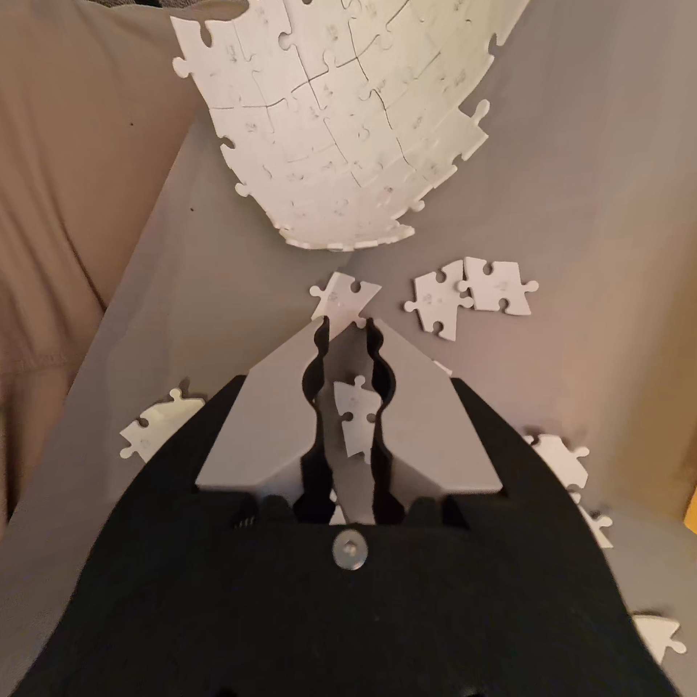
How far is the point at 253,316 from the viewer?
159 mm

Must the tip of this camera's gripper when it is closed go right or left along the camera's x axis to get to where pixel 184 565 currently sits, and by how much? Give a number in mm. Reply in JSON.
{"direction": "left", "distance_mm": 27}

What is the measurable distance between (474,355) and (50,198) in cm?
28.7

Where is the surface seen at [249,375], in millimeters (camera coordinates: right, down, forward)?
(-32, 9, 94)

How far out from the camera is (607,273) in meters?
0.147

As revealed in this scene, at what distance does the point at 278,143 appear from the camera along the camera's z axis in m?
0.139

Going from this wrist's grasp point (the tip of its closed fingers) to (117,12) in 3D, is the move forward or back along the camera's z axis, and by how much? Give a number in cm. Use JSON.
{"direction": "forward", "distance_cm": 4.8}

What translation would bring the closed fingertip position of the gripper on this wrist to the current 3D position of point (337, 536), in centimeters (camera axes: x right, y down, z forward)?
(-0.3, 4.8, -10.1)

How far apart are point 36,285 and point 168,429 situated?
15.1 centimetres

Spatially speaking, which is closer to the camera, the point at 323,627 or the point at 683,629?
the point at 323,627

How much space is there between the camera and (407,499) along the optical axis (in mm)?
73

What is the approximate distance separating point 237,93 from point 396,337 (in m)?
0.126

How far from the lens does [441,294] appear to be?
0.150 metres

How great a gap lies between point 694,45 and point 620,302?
125 mm

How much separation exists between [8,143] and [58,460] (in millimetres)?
203

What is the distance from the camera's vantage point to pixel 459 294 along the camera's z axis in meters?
0.150

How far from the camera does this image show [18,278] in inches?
7.77

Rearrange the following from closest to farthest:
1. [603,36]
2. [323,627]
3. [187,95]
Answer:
[323,627] < [603,36] < [187,95]

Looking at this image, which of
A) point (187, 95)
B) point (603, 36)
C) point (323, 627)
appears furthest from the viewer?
point (187, 95)

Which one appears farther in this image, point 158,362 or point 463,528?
point 158,362

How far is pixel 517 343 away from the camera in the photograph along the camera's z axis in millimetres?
151

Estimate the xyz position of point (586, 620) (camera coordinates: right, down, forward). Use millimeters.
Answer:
(37, 42, 45)

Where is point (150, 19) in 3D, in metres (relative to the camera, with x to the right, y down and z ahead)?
(-0.136, -0.227, 0.201)

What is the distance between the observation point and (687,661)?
153mm

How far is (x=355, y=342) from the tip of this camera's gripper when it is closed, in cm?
1.3

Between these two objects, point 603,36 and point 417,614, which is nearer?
point 417,614

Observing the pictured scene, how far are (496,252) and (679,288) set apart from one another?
0.090 metres
